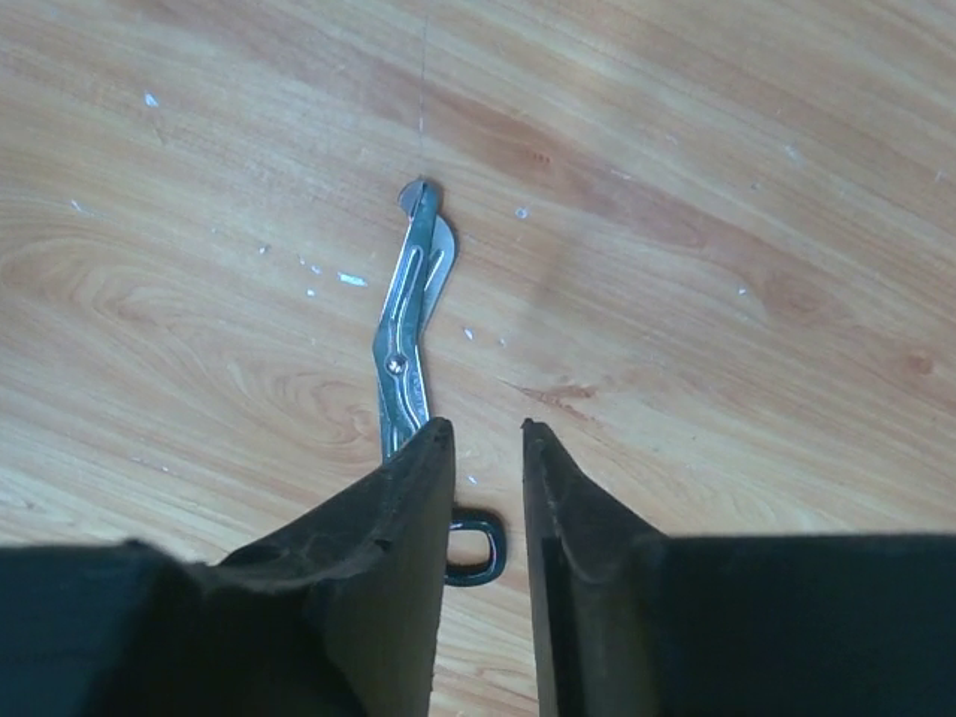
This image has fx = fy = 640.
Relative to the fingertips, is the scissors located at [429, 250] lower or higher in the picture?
higher
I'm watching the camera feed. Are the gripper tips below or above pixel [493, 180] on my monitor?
below
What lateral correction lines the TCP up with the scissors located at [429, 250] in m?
0.018 m left
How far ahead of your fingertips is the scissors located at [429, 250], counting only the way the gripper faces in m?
0.060 m
